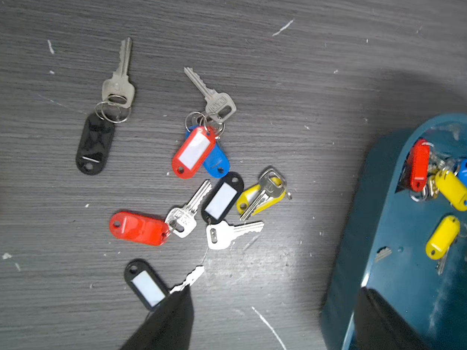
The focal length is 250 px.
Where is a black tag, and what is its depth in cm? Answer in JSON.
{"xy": [97, 136], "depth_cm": 20.2}
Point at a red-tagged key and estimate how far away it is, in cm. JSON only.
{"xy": [132, 227], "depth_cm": 21.2}
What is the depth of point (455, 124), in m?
0.20
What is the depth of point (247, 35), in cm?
21.9
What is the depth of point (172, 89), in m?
0.21
